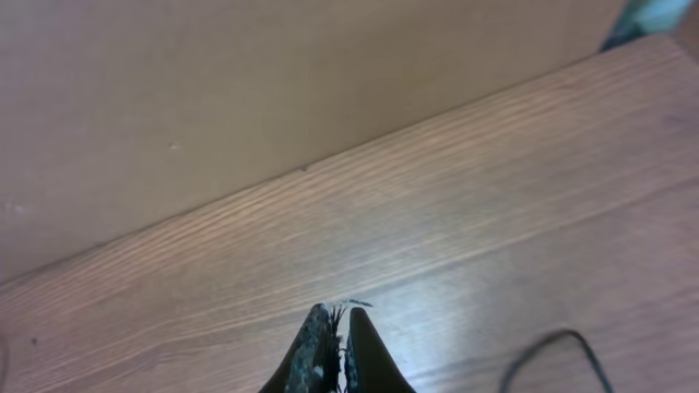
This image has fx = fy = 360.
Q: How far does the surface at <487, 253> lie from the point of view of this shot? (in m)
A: approx. 0.348 m
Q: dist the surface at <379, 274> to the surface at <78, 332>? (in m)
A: approx. 0.381 m
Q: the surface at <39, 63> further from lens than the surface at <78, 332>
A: no
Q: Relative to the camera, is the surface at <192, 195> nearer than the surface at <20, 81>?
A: no
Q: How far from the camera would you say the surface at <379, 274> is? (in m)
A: approx. 0.367 m
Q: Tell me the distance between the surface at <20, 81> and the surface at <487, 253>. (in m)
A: approx. 0.416 m
